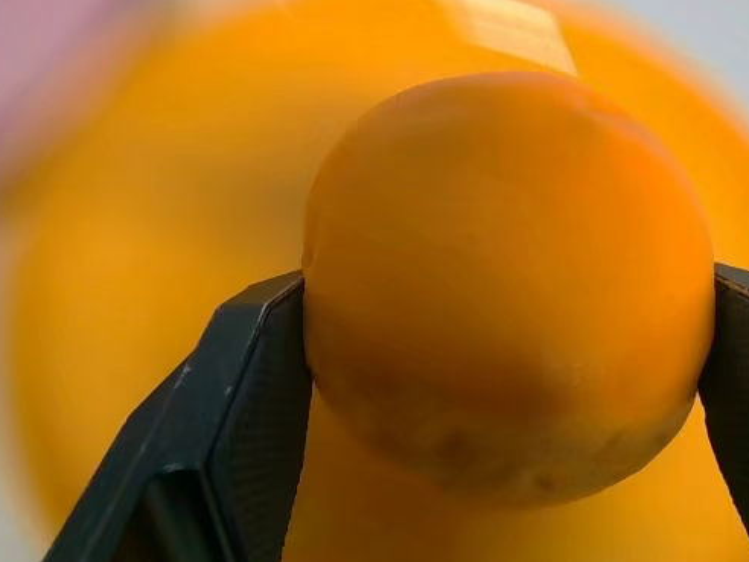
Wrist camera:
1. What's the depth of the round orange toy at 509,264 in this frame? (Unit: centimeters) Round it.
7 cm
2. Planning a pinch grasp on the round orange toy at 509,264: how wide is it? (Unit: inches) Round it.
2 in
